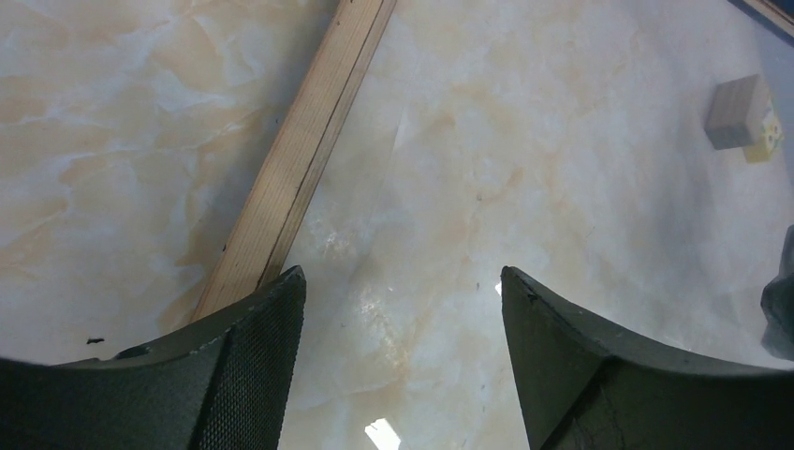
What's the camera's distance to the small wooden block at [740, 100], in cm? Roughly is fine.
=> 36 cm
